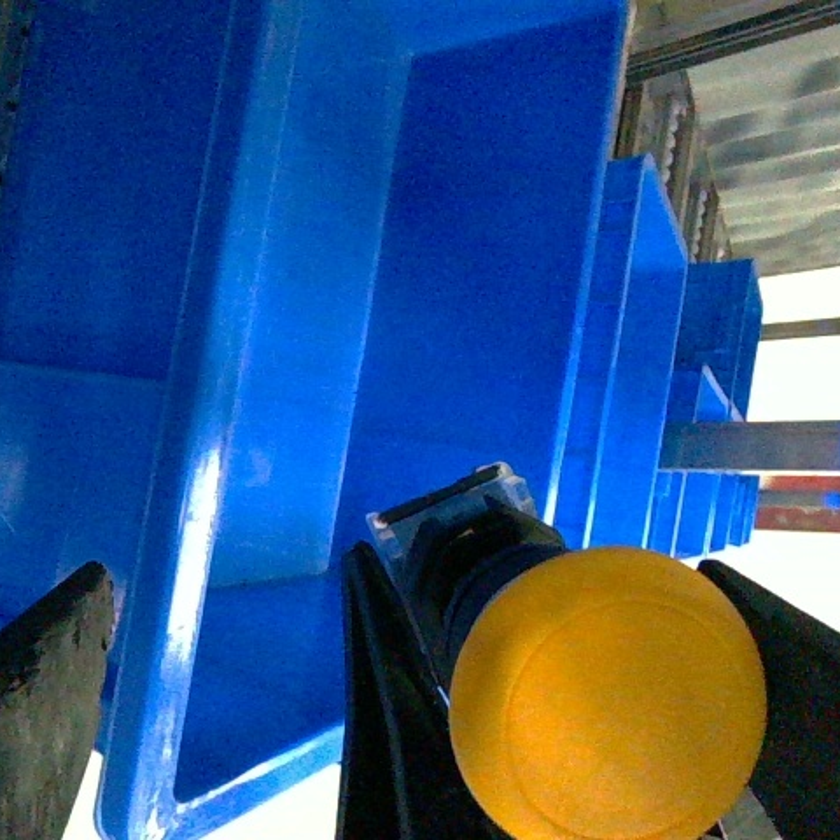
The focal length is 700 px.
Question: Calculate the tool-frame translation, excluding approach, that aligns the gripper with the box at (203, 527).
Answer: 42 millimeters left, 50 millimeters down

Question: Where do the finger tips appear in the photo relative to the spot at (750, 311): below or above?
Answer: below

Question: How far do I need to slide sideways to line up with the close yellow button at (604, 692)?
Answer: 21 millimeters right

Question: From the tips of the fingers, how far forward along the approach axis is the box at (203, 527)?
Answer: 76 millimeters

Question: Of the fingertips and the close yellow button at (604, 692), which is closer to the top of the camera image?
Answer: the fingertips

